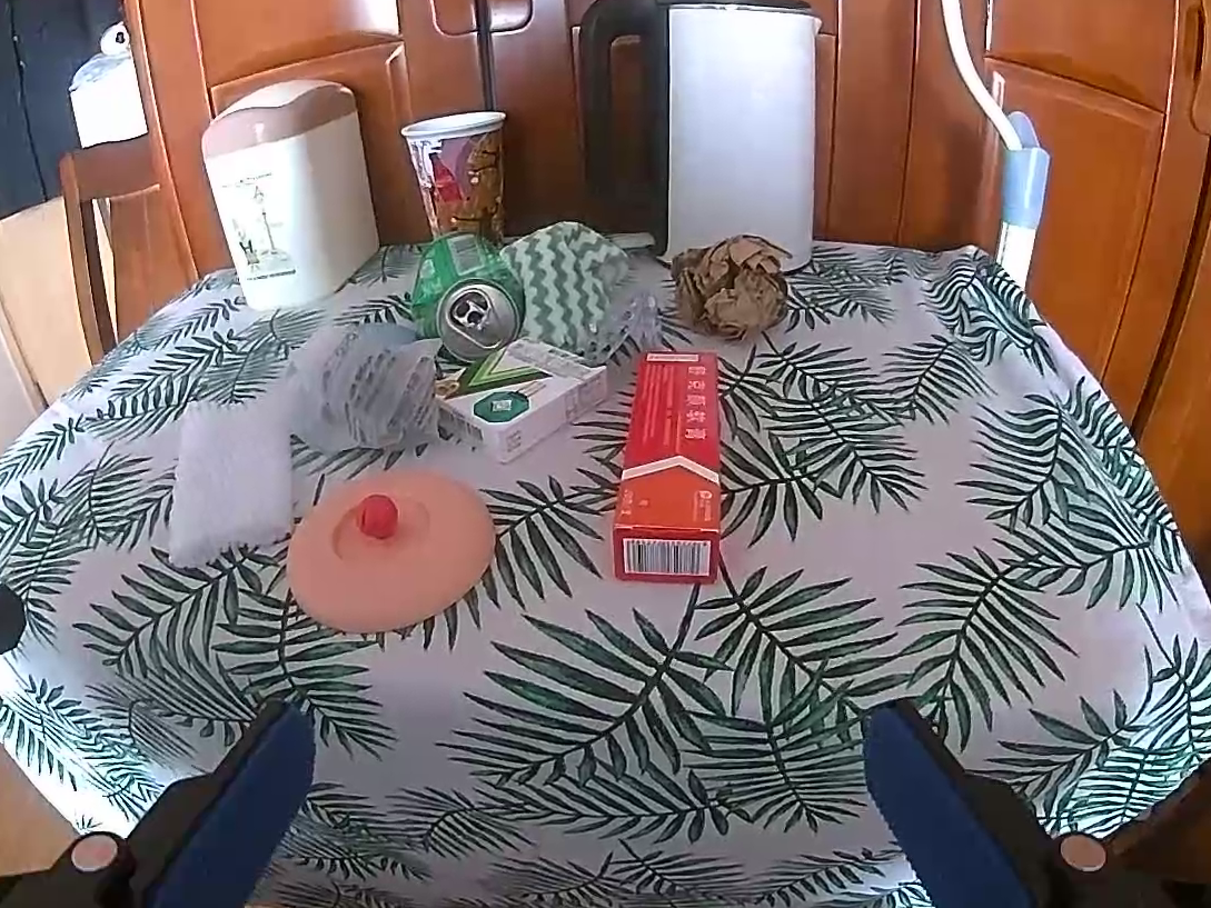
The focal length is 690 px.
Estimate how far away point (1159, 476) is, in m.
0.689
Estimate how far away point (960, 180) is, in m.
0.532
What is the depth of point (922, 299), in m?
0.459
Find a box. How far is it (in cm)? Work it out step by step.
Position in the image: (668, 496)
Endpoints: (624, 467), (718, 467)
Size in the image = 718 − 624 = 94 px
Physical size ≈ 3.9 cm
Distance from the camera = focal length × physical size / size in the image = 690 × 3.9 / 94 = 28.6 cm
